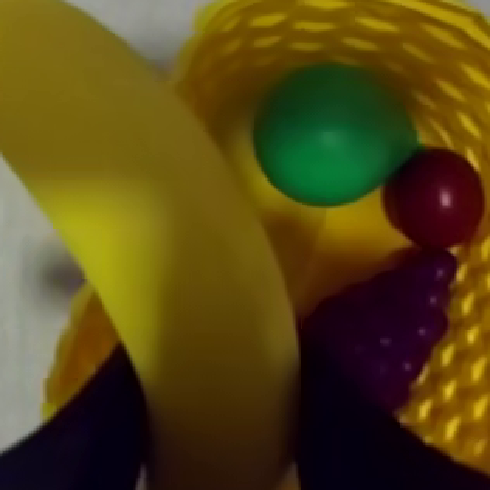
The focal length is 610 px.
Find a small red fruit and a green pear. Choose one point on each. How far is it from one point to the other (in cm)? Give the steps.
Small red fruit: at (434, 196), depth ~ 26.0 cm
Green pear: at (332, 134), depth ~ 23.9 cm
Gap in the image plane ~ 5.5 cm
Depth gap = 26.0 - 23.9 = 2.1 cm
Total distance = sqrt(gap in the image plane**2 + depth gap**2) = sqrt(5.5**2 + 2.1**2) = 5.9 cm
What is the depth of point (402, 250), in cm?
29.5
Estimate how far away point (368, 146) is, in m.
0.241
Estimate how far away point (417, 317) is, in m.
0.262
